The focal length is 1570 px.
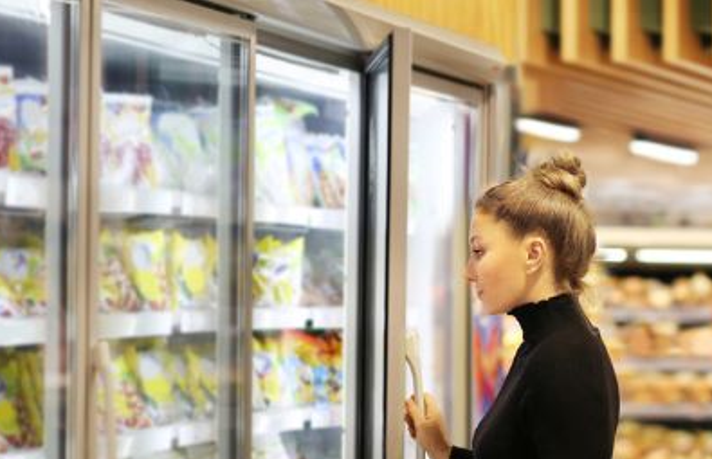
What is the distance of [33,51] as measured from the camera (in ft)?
9.59

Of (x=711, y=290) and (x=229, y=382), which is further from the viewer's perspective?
(x=711, y=290)

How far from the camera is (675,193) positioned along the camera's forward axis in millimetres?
14611

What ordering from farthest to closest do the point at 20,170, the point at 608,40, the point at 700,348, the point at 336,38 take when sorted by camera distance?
1. the point at 700,348
2. the point at 608,40
3. the point at 336,38
4. the point at 20,170

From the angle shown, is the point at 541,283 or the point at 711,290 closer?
the point at 541,283

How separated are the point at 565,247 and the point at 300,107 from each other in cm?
116

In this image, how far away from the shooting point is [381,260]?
11.9ft

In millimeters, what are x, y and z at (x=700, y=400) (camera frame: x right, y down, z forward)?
(2442, 1218, 11322)

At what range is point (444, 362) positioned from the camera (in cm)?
449

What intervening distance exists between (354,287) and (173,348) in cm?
61

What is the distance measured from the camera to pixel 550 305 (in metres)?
2.95

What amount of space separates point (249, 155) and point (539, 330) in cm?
77

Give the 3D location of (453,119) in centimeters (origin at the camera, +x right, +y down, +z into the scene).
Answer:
(27, -31, 446)

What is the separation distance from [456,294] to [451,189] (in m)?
0.29

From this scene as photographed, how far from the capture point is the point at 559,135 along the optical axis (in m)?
8.22

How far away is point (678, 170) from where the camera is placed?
11.1 metres

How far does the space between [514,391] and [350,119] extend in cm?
119

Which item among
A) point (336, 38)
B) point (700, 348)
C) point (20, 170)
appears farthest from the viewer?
point (700, 348)

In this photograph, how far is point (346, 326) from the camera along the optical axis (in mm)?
3891

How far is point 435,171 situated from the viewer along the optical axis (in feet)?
14.6

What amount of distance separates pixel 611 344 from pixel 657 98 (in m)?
4.50

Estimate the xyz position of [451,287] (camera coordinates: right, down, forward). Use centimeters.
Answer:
(27, 16, 445)

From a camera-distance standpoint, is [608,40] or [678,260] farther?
[678,260]
